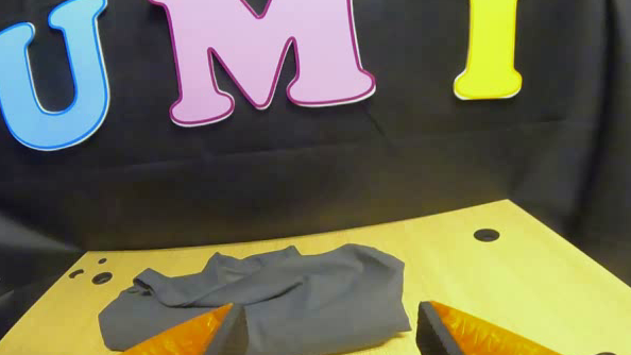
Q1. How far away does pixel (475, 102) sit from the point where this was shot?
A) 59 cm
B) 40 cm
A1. A

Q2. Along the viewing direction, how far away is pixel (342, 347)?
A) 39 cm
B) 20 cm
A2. A

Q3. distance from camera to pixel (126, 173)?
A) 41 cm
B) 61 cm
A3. B

